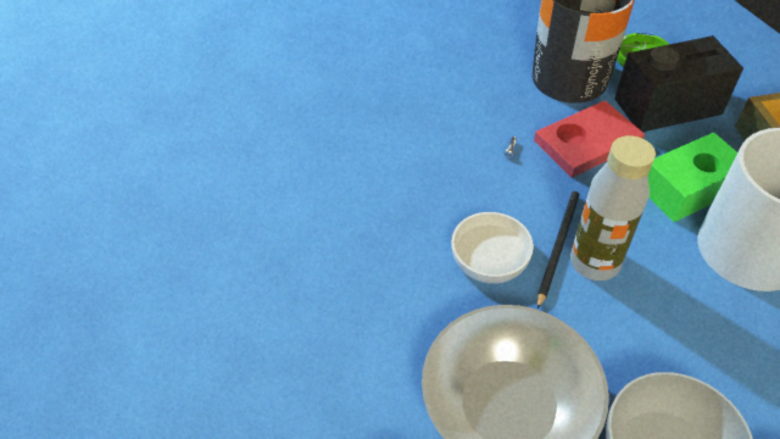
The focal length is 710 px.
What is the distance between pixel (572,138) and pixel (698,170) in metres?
0.121 m

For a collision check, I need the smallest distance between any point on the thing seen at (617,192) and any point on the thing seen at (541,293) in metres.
0.008 m

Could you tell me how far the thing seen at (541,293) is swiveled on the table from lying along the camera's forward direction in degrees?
24°

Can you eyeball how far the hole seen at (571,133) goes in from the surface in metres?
0.009 m

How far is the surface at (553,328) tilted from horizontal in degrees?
61°

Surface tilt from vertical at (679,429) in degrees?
90°

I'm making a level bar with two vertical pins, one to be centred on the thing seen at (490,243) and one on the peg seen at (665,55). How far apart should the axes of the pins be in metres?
0.249 m

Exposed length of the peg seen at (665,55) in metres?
0.008 m

